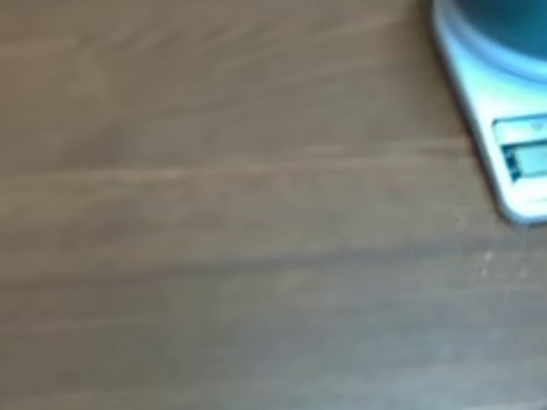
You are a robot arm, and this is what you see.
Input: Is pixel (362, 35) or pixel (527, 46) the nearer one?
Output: Pixel (527, 46)
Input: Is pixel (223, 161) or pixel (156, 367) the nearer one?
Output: Pixel (156, 367)
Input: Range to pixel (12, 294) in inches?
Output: About 15.6 inches
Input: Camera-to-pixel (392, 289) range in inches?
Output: About 15.5 inches
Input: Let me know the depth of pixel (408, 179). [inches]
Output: About 17.1 inches
